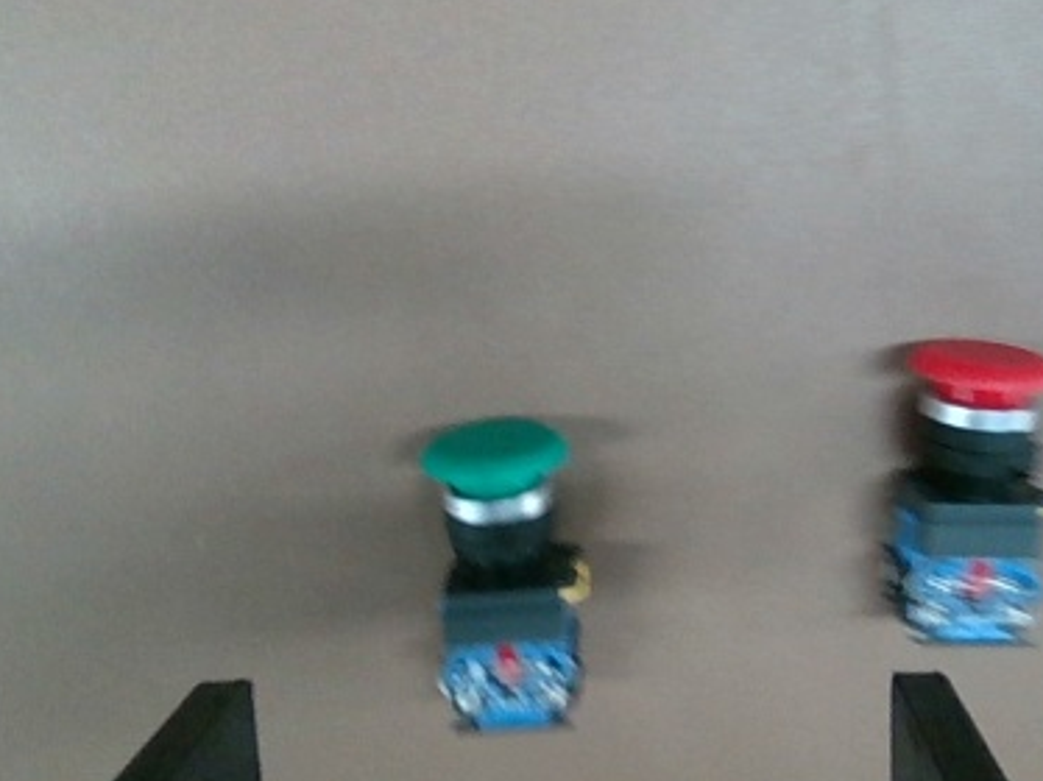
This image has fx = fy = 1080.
Splitting the image down the middle and listing items per half, on which half's list, left or right, does the red-capped button near <983, 375> not appear?
left

If a robot asked for the rightmost of the green-capped button near <492, 458> and the red-capped button near <983, 375> picked the green-capped button near <492, 458>, did it make a mistake?
yes

